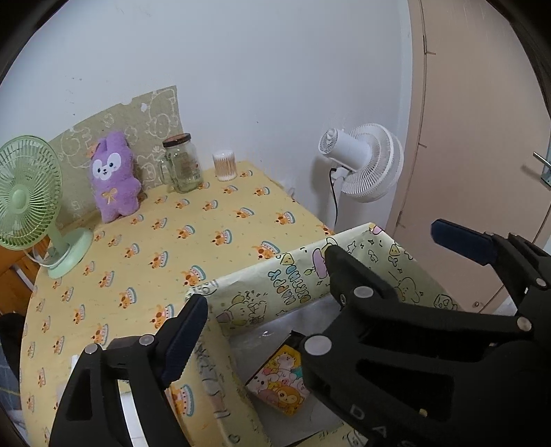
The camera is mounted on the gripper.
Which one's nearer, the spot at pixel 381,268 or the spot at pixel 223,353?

From the camera's viewpoint, the closer of the spot at pixel 381,268 and the spot at pixel 223,353 is the spot at pixel 223,353.

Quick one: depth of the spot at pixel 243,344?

The camera's distance to the spot at pixel 243,344 comes out to 19.1 centimeters.

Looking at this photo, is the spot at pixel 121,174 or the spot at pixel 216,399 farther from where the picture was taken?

Looking at the spot at pixel 121,174 and the spot at pixel 216,399, the one further back is the spot at pixel 121,174.

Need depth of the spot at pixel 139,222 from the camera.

The spot at pixel 139,222 lies at roughly 41.4 centimeters from the camera.

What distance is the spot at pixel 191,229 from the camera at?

As far as I can tell, the spot at pixel 191,229 is 37.7 centimeters from the camera.

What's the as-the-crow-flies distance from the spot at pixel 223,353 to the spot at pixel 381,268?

Measured point to point, the spot at pixel 223,353 and the spot at pixel 381,268 are 17.1 centimeters apart.

